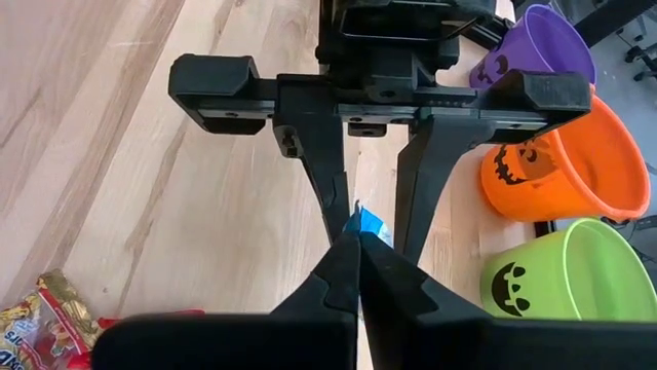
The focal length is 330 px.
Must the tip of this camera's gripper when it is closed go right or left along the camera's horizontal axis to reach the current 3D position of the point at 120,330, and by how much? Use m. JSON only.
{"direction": "left", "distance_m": 0.032}

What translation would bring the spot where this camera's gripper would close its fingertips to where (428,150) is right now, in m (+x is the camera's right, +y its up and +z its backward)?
(0.032, 0.035, -0.036)

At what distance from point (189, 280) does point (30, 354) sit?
0.341ft

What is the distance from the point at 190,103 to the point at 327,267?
107mm

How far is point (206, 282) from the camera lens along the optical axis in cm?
28.4

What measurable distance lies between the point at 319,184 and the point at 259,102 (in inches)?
1.86

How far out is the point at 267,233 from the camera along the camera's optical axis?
0.320 m

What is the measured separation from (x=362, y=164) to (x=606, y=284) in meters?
0.319

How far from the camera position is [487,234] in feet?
1.454

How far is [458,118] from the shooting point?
0.479ft

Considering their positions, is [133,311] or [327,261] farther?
[133,311]

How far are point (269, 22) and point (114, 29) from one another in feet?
0.554

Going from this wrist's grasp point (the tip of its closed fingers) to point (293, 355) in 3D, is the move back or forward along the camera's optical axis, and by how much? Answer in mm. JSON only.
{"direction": "back", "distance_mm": 74}

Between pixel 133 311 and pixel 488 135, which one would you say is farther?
pixel 133 311

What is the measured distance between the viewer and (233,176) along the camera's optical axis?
325 mm

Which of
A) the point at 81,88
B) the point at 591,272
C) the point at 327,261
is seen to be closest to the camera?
the point at 327,261

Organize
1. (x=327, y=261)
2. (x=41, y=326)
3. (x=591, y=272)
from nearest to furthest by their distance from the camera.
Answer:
(x=327, y=261) → (x=41, y=326) → (x=591, y=272)

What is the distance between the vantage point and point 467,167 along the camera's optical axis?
0.471 meters

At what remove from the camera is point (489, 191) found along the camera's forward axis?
448 millimetres

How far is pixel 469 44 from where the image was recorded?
0.580m

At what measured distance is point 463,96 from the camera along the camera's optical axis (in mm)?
150

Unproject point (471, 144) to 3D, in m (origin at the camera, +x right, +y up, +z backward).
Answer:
(0.062, 0.019, -0.145)

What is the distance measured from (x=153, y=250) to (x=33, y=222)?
85 millimetres

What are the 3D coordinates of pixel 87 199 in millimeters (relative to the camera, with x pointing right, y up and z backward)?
(-198, -10, -267)

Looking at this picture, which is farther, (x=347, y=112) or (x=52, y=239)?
(x=52, y=239)

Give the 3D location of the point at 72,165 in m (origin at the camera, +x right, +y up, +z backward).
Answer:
(-0.213, 0.018, -0.271)

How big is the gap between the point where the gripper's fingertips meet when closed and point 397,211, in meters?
0.063
